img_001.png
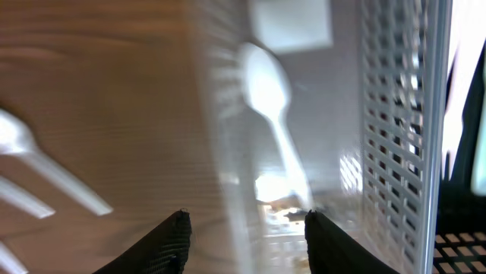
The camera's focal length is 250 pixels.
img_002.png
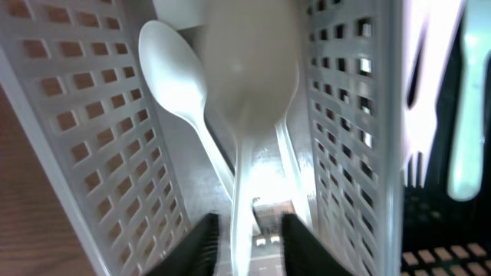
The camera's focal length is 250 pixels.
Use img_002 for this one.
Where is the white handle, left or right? Right.
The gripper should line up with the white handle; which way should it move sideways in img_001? Left.
